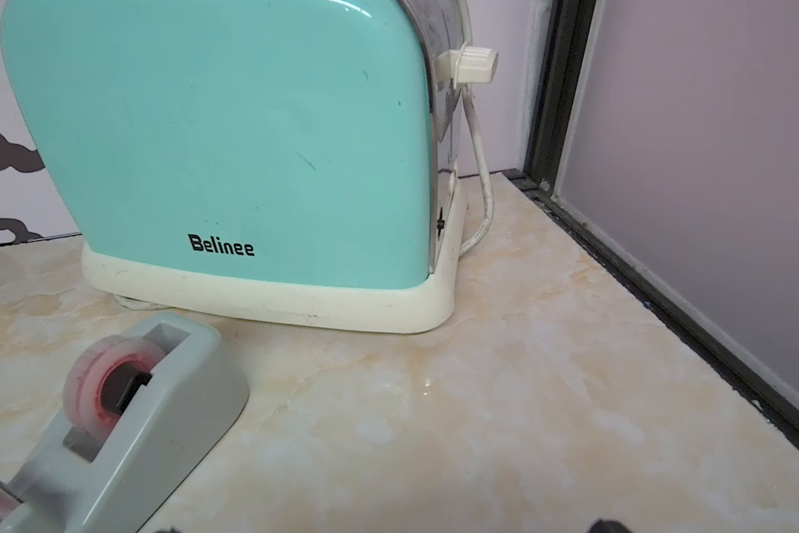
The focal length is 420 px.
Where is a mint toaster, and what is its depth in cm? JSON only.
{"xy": [223, 132], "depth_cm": 22.5}
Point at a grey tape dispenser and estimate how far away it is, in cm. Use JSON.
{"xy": [113, 445], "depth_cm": 18.6}
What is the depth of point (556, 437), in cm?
22.9
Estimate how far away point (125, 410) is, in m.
0.20
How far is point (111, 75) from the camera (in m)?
0.22
